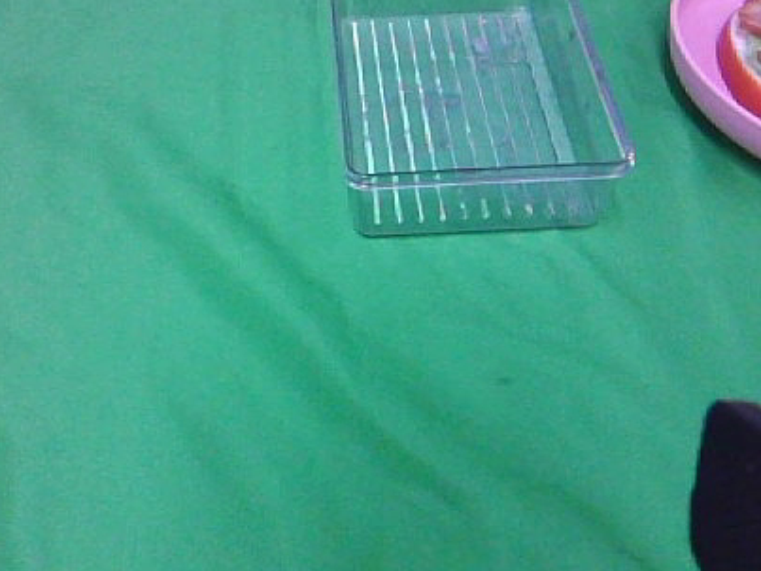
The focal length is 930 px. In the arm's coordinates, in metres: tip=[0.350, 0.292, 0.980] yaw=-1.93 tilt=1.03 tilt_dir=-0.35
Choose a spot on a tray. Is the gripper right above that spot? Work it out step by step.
Tray: at (474, 80)
Going straight down, the gripper lands: below the picture
Gap right in the picture ≈ 0.090 m
Gap up in the picture ≈ 0.346 m
Picture right, in the arm's axes = (cos(yaw), sin(yaw)) = (cos(-1.93), sin(-1.93)) = (-0.352, -0.936)
Picture up, in the arm's axes = (-sin(yaw), cos(yaw)) = (0.936, -0.352)
Move = gap right · picture right + gap up · picture up = 0.090 · (-0.352, -0.936) + 0.346 · (0.936, -0.352) = (0.292, -0.206) m
Goal = tip + move = (0.350, 0.292) + (0.292, -0.206) = (0.642, 0.086) m
Length of the move = √(0.292² + (-0.206)²) = 0.357 m
Lined up (within 0.02 m)? 0.357 ≥ 0.02, so no
